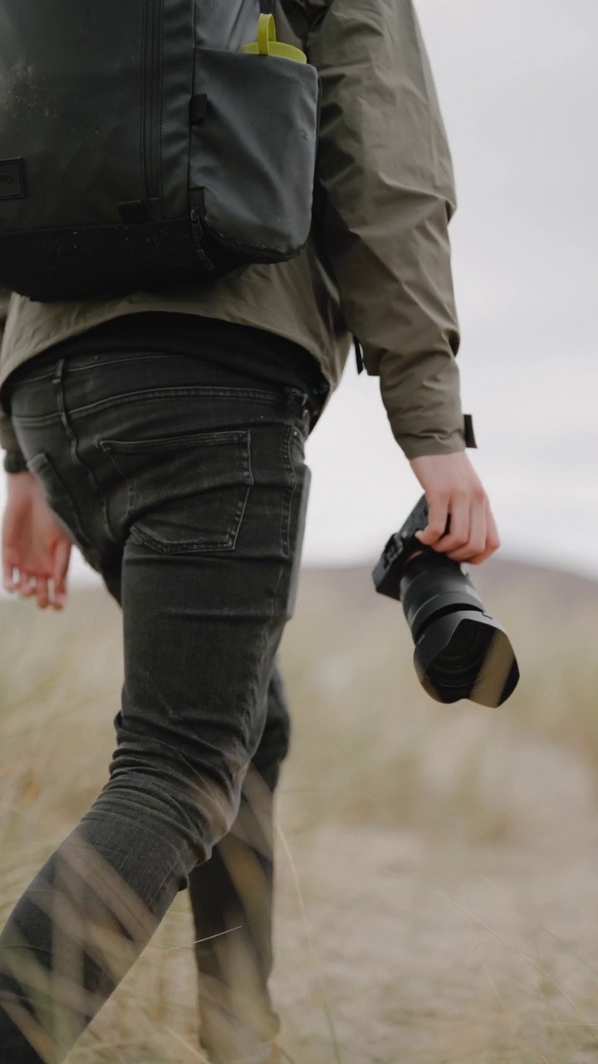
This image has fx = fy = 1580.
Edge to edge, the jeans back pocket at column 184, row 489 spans 0.13 metres.
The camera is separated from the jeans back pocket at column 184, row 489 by 1.67 metres.
